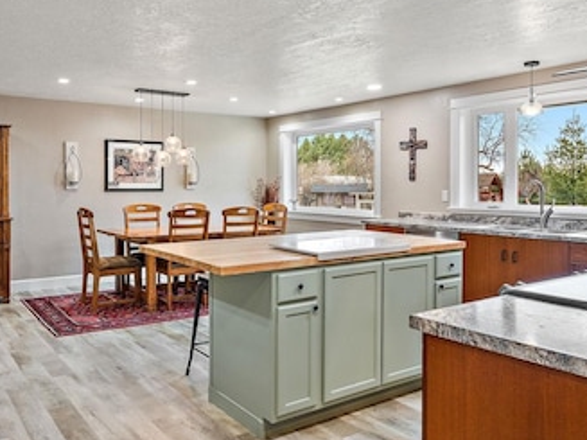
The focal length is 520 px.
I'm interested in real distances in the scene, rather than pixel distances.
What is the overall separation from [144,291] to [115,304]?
353 mm

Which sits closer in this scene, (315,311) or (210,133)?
(315,311)

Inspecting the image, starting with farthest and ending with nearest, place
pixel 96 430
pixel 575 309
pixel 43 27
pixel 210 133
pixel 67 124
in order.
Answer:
pixel 210 133
pixel 67 124
pixel 43 27
pixel 96 430
pixel 575 309

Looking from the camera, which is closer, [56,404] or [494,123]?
[56,404]

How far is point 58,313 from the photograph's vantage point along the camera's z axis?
16.3 ft

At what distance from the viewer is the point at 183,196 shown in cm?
737

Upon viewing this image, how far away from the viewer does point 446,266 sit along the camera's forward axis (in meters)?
3.59

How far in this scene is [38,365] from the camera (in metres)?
3.59

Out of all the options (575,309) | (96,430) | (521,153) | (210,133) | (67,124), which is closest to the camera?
(575,309)

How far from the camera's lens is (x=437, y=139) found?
575 centimetres

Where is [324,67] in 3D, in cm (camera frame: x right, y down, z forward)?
(26, -136, 461)

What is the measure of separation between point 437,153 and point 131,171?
3847 millimetres

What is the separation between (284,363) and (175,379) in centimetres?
109

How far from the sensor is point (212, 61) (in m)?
4.34

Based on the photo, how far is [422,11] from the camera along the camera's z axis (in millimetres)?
3191

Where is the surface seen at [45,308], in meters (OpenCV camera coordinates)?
(-2.54, 0.89, 5.17)

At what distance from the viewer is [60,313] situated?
4961mm

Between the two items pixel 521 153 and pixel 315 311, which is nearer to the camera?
pixel 315 311

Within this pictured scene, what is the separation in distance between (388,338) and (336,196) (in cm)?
421

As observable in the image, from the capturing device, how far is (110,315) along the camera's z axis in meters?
4.95

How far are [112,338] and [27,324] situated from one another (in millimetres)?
990

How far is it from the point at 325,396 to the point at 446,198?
131 inches

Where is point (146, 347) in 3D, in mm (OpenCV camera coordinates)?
(-1168, 993, 4074)
